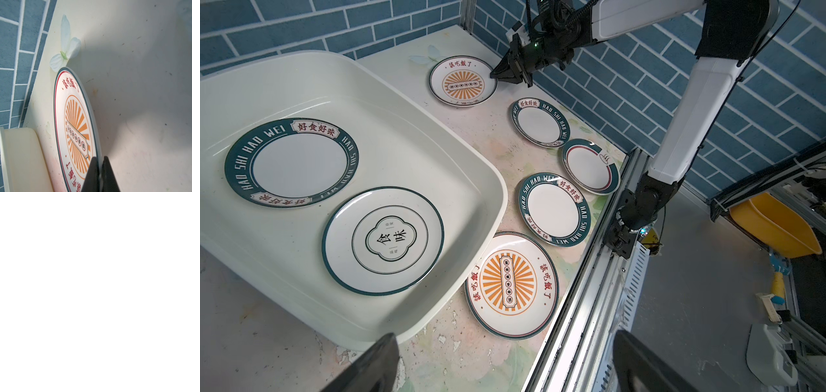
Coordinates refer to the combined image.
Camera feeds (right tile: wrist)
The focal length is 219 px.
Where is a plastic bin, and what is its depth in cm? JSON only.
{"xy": [409, 129], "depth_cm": 46.6}
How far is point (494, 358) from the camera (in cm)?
35.6
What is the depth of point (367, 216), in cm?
37.8
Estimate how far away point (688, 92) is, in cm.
35.0
